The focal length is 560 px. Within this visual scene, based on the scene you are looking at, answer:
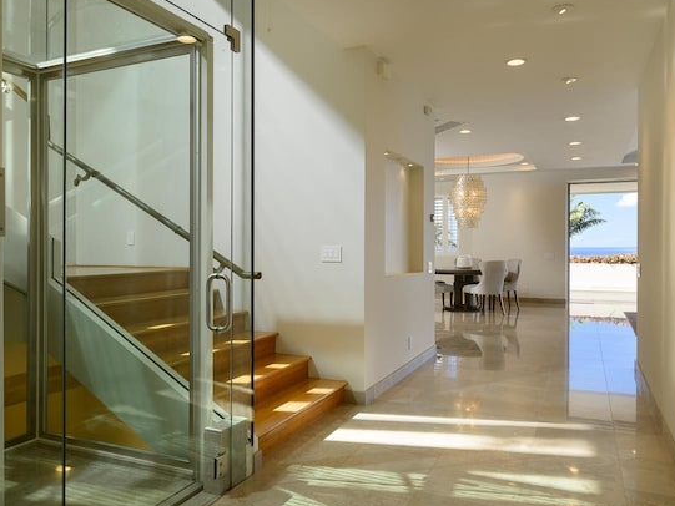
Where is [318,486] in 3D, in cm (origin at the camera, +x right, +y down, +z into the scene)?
(-10, 122, 294)

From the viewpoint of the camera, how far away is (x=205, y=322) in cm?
279

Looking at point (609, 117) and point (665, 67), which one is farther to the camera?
point (609, 117)

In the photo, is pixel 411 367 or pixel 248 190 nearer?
pixel 248 190

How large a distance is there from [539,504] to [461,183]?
26.7 ft

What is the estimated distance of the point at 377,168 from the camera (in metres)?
4.59

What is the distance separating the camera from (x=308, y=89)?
4477 millimetres

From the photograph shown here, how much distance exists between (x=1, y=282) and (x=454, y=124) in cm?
639

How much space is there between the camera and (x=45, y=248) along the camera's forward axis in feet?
6.66

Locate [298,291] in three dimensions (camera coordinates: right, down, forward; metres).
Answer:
(-0.31, 0.31, 4.56)

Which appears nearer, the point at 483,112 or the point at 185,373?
the point at 185,373

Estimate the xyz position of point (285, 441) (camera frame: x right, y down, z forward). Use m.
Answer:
(-0.33, 1.21, 3.59)

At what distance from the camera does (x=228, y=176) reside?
2838 mm

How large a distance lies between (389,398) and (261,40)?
10.2ft

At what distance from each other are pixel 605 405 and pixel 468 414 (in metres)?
1.18

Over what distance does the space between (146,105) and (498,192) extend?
1089cm

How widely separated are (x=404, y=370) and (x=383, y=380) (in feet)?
1.89

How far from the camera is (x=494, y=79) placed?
205 inches

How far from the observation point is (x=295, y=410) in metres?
3.80

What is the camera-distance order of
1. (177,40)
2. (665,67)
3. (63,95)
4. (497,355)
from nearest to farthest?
(63,95) < (177,40) < (665,67) < (497,355)

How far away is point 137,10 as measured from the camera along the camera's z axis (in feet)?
8.04

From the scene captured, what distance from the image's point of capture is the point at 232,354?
2892 mm

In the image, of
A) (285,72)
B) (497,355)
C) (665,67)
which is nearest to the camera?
(665,67)
